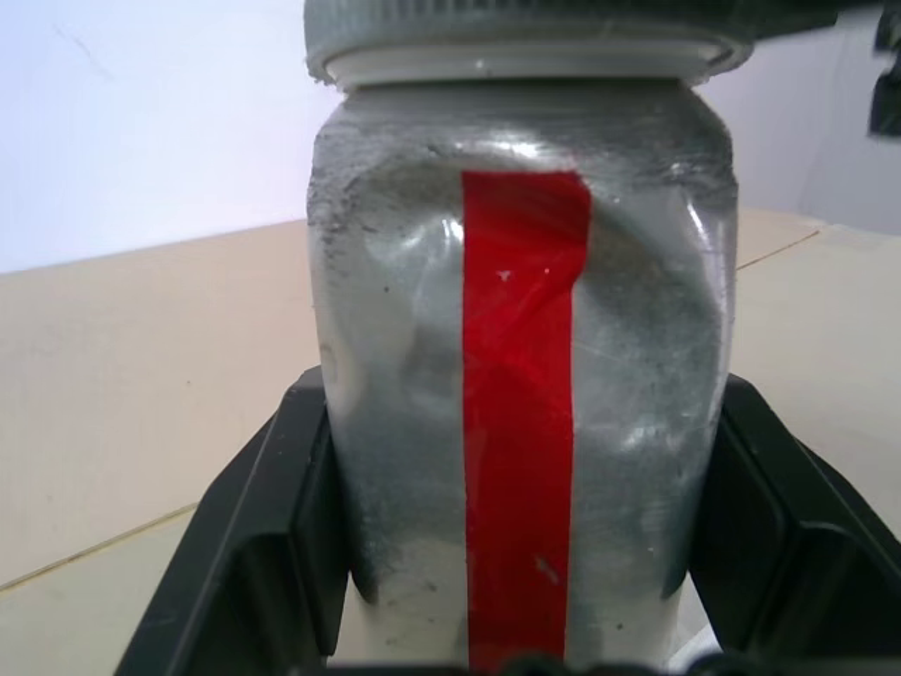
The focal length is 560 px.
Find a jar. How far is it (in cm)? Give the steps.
Pixel: (521, 382)
Opposite edges: (320, 334), (728, 337)
Apparent size = √((728 − 320)² + (337 − 334)²) = 408 px
Actual size ≈ 4.6 cm
Depth = focal length × actual size ÷ apparent size = 560 × 4.6 ÷ 408 = 6.3 cm
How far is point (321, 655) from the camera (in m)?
0.068
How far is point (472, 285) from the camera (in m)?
0.057
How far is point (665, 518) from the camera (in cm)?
6.5
